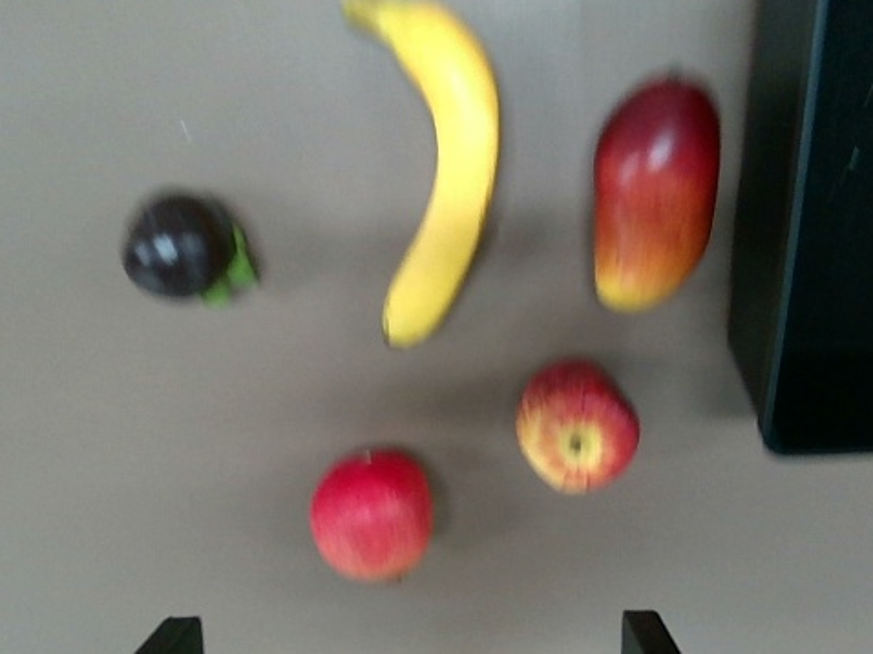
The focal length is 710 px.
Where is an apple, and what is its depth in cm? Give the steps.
Location: (576, 428)
Edge pixels: (535, 375), (613, 479)
Span in the image = √((613 − 535)² + (479 − 375)²) = 130 px
Actual span ≈ 7.4 cm
Depth = focal length × actual span / span in the image = 710 × 7.4 / 130 = 40.4 cm
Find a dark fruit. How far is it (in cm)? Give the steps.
Location: (179, 247)
Edge pixels: (123, 246), (247, 246)
Span in the image = 247 − 123 = 124 px
Actual span ≈ 6.7 cm
Depth = focal length × actual span / span in the image = 710 × 6.7 / 124 = 38.4 cm
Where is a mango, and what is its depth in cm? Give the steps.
Location: (654, 194)
Edge pixels: (657, 79), (657, 302)
Span in the image = 302 − 79 = 223 px
Actual span ≈ 11.2 cm
Depth = focal length × actual span / span in the image = 710 × 11.2 / 223 = 35.7 cm
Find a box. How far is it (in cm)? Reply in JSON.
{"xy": [788, 209], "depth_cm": 30.0}
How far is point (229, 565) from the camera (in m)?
0.518
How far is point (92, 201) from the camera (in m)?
0.422
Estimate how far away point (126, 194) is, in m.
0.419
